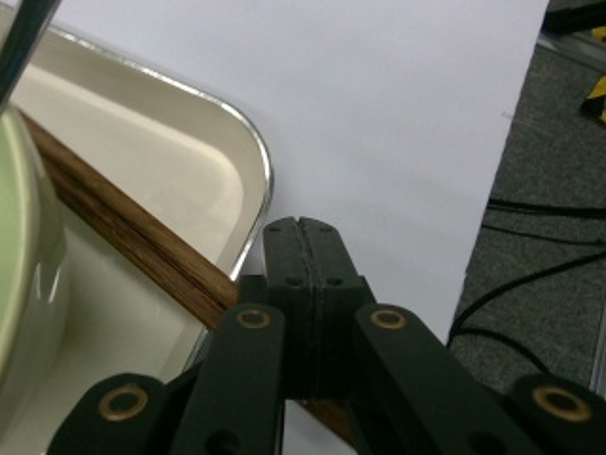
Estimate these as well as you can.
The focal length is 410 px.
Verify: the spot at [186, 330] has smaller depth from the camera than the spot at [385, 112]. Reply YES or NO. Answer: YES.
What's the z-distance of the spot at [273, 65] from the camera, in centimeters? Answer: 15.6 centimetres.
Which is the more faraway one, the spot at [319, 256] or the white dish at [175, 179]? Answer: The white dish at [175, 179].
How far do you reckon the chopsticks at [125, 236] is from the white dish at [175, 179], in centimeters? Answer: 2.7 centimetres.
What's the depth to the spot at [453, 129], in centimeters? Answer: 16.0 centimetres.
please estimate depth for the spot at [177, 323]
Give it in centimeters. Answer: 12.3 centimetres.
